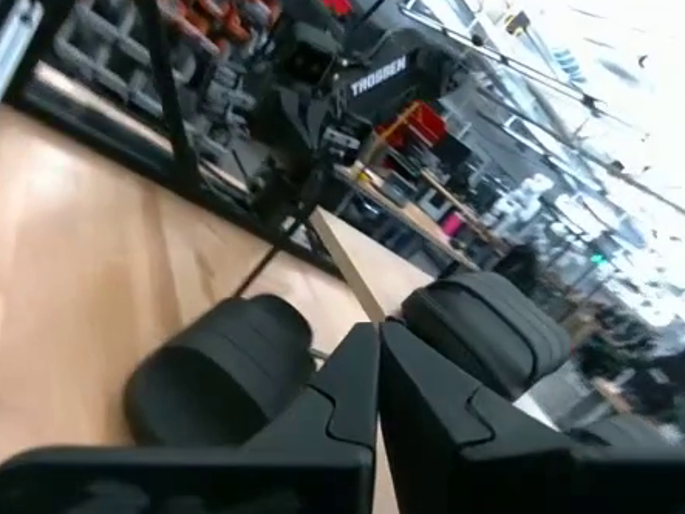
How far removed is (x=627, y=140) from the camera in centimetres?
407.2

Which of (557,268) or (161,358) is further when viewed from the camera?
(557,268)

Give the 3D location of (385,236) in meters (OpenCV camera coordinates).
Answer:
(0.301, -0.148, 3.532)

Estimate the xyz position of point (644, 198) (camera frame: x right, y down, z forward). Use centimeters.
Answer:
(239.0, -46.1, 400.2)

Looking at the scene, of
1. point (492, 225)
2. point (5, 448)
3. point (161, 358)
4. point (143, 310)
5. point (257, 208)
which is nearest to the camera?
point (5, 448)

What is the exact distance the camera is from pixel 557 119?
4.36m

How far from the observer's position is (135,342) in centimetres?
36.6

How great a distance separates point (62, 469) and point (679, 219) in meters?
4.65

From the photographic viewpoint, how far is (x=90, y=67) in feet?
6.09

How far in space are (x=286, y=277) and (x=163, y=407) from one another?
376mm

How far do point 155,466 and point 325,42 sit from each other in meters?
0.52

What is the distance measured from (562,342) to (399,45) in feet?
1.58

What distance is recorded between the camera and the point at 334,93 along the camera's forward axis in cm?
53.9

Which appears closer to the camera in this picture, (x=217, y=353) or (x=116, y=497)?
(x=116, y=497)

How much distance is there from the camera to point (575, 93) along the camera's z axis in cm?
426.4

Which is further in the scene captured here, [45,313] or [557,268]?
[557,268]

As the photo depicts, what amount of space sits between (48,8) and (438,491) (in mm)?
553

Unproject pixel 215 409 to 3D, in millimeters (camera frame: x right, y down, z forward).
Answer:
(-82, 98, 318)

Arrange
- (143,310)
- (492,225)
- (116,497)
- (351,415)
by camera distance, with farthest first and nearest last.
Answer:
(492,225)
(143,310)
(351,415)
(116,497)

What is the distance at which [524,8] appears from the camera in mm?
4354

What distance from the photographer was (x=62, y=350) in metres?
0.31

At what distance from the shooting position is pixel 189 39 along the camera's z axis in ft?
6.48

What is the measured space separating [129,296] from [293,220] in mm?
367
